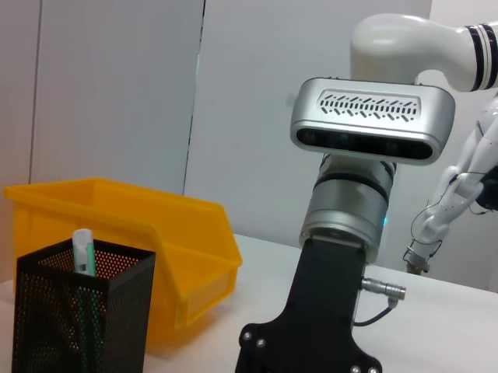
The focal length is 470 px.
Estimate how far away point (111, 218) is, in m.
0.435
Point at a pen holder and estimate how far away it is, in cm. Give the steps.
Pixel: (78, 315)
Opposite edges: (14, 301), (150, 308)
Size in the image = √((150 - 14)² + (308 - 301)²) = 136 px
Real size ≈ 9.5 cm
Distance = focal length · real size / size in the image = 470 · 9.5 / 136 = 32.8 cm
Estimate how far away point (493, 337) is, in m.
0.578
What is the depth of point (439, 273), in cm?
235.2
